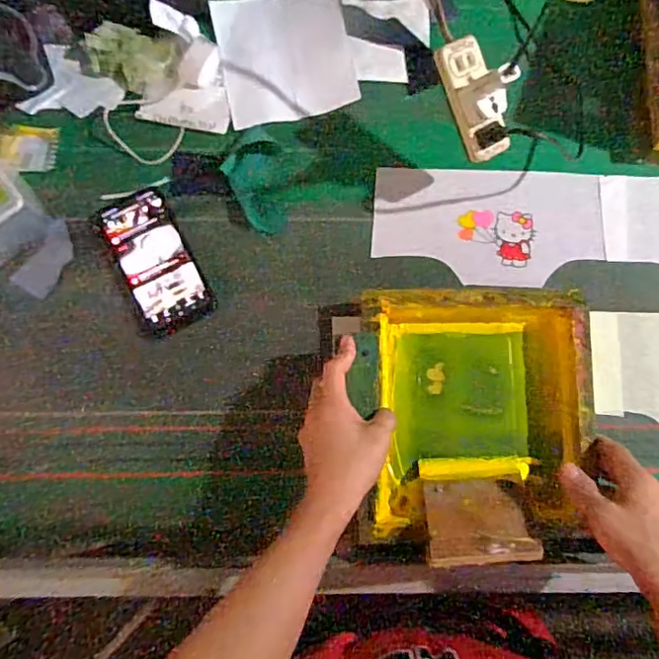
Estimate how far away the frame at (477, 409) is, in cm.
56.2
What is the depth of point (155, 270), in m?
0.593
